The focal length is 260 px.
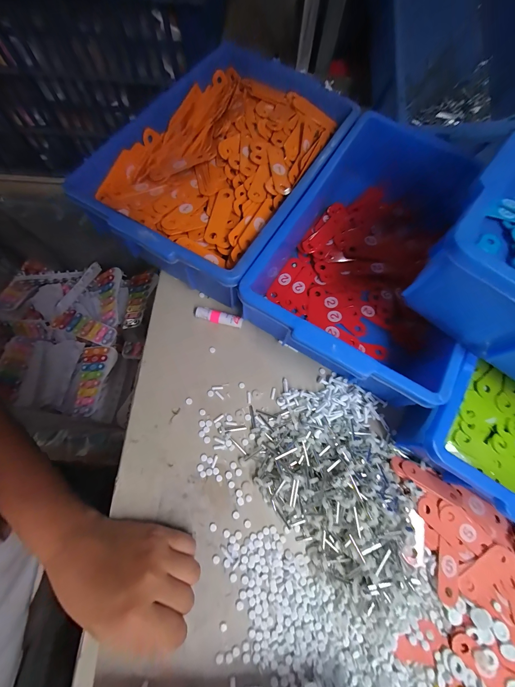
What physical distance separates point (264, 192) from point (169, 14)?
0.48m

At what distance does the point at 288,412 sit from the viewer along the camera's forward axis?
34.2cm

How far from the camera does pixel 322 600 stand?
284mm

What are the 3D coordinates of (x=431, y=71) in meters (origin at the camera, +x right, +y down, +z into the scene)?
(0.315, -0.491, 0.478)

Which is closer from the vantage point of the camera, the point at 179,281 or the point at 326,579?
the point at 326,579

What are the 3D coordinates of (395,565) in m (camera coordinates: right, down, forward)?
(0.141, 0.228, 0.271)

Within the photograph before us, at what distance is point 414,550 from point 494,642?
10.5 centimetres

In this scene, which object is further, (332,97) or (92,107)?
(92,107)

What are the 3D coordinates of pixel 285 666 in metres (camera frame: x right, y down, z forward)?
(0.028, 0.327, 0.267)

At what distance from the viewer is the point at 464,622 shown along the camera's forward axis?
0.28 meters

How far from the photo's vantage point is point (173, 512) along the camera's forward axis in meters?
0.30

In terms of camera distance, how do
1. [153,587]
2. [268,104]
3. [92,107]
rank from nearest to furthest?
[153,587], [268,104], [92,107]

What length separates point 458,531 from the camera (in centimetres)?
30.0

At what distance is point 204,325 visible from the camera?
37.0 centimetres

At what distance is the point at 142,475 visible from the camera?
0.31 m

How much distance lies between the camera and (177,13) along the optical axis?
496mm

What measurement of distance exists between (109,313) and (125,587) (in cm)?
91.7

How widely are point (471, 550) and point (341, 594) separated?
0.507 feet

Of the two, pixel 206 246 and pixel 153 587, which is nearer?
pixel 153 587

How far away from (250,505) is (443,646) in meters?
0.24

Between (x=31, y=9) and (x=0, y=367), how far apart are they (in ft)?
2.89

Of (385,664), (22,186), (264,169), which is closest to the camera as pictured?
(385,664)

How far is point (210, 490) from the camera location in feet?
1.02
